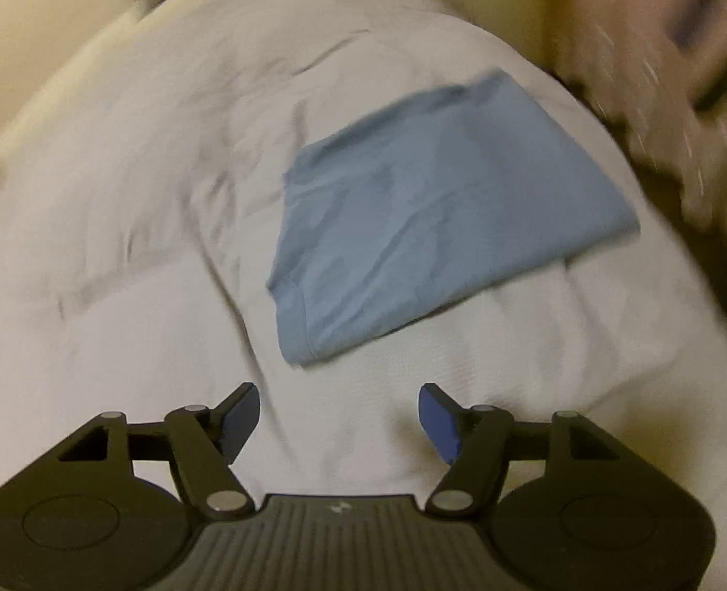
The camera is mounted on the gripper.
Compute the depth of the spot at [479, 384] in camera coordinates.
~23.4 centimetres.

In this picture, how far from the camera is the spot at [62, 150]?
~65.8 centimetres.

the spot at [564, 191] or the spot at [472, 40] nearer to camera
The spot at [564, 191].

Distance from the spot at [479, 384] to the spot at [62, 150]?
~98.7 centimetres.

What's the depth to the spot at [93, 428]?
~7.5 centimetres.

